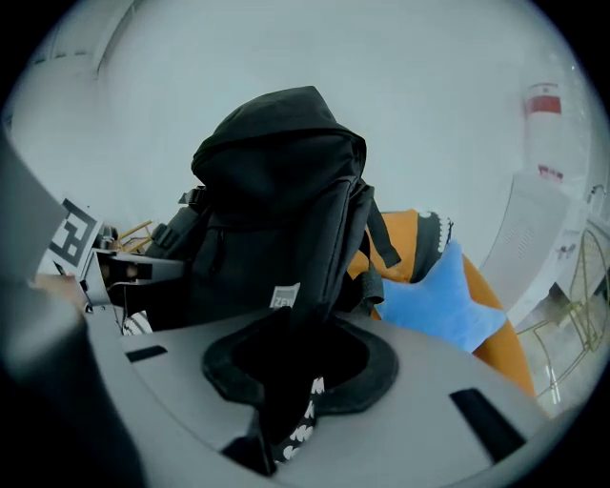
Q: Of the spot at pixel (175, 208) and the spot at pixel (400, 154), which lies nearer to the camera?
A: The spot at pixel (400, 154).
Q: Quick check: how far is the spot at pixel (400, 154) from the spot at pixel (403, 314)?
A: ~425 mm.
Q: What distance separates the spot at pixel (415, 232) from the camera?
A: ~352 mm.
Q: Length of the straight line joining the spot at pixel (378, 141) and the spot at pixel (416, 221)?
A: ~256 mm.
Q: Estimate how far from the lens the spot at pixel (434, 288) is.
A: ~218 mm.
